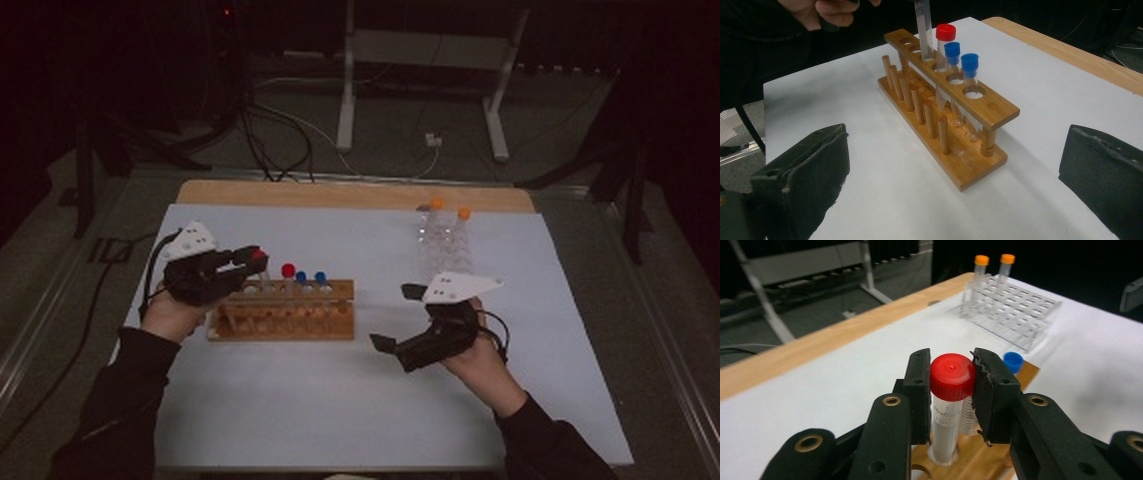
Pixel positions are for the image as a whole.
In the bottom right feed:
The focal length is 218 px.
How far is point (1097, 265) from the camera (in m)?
0.772
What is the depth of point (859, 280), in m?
2.013
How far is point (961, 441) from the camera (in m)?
0.161
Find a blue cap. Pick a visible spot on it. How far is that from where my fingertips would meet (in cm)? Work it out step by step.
Where the fingertips would meet: pixel (949, 374), depth ≈ 11.4 cm
Blue cap: pixel (1012, 361), depth ≈ 17.6 cm
Ahead = object depth - fingertip depth = 17.6 - 11.4 = 6.2 cm
Right of the fingertips ≈ 5.6 cm
Down from the fingertips ≈ -0.6 cm
Total distance = √(ahead² + right² + down²) = √(6.2² + 5.6² + (-0.6)²) = 8.4 cm
